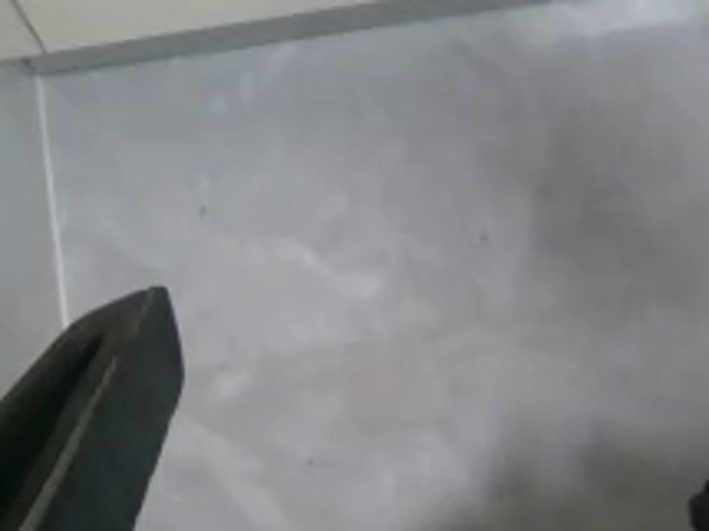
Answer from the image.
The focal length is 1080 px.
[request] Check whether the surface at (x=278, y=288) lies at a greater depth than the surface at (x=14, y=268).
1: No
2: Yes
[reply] 2: Yes
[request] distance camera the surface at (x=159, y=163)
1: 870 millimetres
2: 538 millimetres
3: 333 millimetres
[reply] 1: 870 millimetres
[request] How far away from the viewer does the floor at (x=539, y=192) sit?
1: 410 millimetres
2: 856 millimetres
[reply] 2: 856 millimetres
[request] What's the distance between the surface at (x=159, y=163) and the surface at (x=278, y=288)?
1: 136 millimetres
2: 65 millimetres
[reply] 1: 136 millimetres
